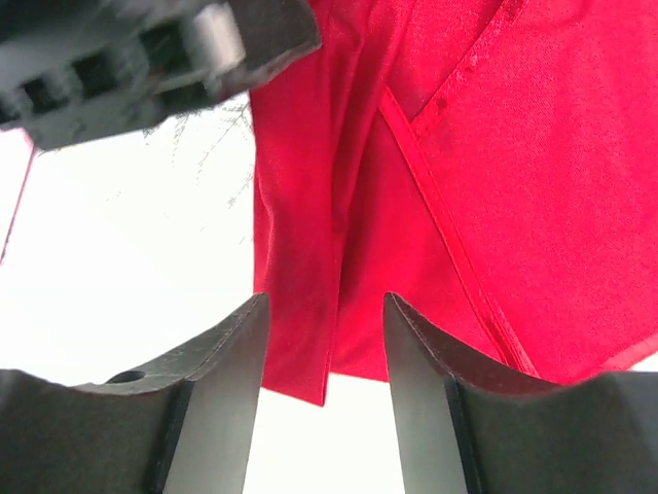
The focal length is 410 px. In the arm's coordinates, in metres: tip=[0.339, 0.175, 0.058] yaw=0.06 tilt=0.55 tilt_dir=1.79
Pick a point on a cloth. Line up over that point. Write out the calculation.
Cloth: pixel (455, 159)
Going straight down, the gripper lands at: (336, 263)
Offset right in the image ≈ 0.052 m
Offset up in the image ≈ 0.047 m
Image right, in the arm's axes = (cos(yaw), sin(yaw)) = (cos(0.06), sin(0.06)) = (0.998, 0.060)
Image up, in the arm's axes = (-sin(yaw), cos(yaw)) = (-0.060, 0.998)
Move = offset right × image right + offset up × image up = 0.052 × (0.998, 0.060) + 0.047 × (-0.060, 0.998) = (0.049, 0.050) m
New position = tip + move = (0.339, 0.175) + (0.049, 0.050) = (0.388, 0.225) m
Distance to move = √(0.049² + 0.050²) = 0.070 m
Lined up already (within 0.02 m)? 0.070 ≥ 0.02, so no
